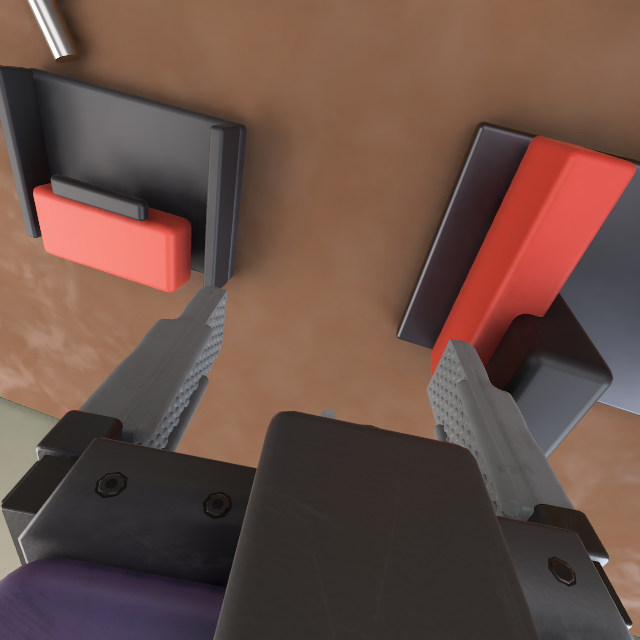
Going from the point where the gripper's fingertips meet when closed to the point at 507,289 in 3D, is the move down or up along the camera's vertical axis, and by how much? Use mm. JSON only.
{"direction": "up", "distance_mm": 21}

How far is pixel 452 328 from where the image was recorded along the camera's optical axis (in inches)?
8.09

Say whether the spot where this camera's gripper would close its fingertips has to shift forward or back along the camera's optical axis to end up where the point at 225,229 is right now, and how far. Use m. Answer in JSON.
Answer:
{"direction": "forward", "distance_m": 0.072}

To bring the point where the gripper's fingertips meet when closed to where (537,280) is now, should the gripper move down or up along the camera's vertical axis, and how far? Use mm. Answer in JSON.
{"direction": "up", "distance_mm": 25}

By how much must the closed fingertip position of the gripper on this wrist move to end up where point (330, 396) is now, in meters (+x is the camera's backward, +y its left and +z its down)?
(-0.146, -0.003, 0.053)

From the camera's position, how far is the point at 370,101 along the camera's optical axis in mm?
196

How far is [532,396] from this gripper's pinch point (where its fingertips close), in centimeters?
7.8

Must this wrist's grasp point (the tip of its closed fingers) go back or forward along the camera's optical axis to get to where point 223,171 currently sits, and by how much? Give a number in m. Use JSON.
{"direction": "forward", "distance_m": 0.046}

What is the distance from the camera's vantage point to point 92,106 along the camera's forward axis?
223 millimetres

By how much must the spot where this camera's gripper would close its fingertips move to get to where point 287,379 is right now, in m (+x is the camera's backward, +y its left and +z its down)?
(-0.148, 0.032, 0.039)

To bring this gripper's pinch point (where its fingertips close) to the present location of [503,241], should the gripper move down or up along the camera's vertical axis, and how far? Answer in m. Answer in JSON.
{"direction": "up", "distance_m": 0.044}

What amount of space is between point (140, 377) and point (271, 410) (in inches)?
9.48

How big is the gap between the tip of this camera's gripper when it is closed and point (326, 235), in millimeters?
101

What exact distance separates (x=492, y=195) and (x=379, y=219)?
2.44 inches

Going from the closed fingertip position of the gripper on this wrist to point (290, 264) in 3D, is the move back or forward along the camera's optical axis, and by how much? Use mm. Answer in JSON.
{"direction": "forward", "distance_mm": 96}

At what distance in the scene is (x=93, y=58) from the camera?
21.9 cm

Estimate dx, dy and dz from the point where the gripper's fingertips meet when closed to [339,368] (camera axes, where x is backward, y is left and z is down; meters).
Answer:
(-0.130, -0.010, 0.028)

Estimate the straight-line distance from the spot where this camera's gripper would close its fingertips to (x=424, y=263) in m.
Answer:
0.092

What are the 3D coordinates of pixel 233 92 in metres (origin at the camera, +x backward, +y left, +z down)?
(-0.210, 0.048, -0.127)

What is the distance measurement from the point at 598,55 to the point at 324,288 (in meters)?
0.178
